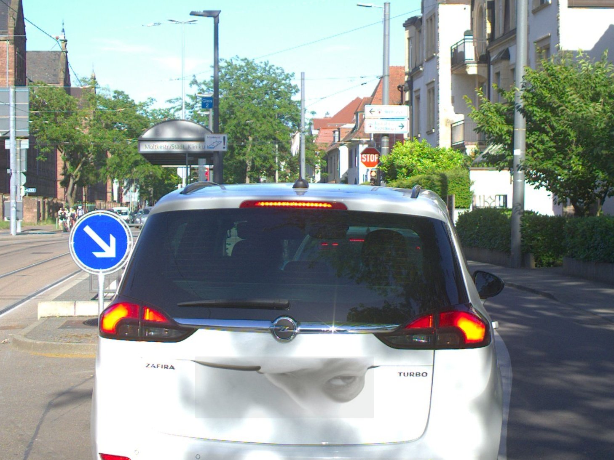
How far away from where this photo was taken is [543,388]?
41.7 ft

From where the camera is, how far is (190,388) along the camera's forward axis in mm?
5883

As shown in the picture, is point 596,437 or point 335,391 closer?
point 335,391

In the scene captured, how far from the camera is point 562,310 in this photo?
22.1 meters

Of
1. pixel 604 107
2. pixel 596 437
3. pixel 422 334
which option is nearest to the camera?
pixel 422 334

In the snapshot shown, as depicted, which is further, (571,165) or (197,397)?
(571,165)

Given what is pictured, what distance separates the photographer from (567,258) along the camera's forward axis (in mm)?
34207

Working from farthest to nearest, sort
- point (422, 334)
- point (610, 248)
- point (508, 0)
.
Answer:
point (508, 0) → point (610, 248) → point (422, 334)

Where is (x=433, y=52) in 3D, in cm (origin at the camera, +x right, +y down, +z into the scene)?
(646, -904, 7404)

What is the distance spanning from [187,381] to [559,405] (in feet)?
21.1

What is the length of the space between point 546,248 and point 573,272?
262cm

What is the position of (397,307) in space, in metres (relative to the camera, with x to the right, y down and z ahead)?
(0.37, 0.31, 5.86)

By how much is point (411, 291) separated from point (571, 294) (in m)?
20.0

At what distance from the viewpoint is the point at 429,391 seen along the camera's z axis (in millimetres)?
5829

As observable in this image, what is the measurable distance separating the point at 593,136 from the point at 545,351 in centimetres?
1560

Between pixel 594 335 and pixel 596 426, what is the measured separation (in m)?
7.72

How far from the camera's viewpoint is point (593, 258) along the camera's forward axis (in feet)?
97.4

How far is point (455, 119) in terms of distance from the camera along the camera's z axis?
67009 millimetres

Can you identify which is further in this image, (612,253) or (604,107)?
(604,107)

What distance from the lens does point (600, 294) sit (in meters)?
25.1

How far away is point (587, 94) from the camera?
103 ft

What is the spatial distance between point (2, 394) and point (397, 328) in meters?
6.43

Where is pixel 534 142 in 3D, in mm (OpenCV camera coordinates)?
(5440, -2083, 34655)
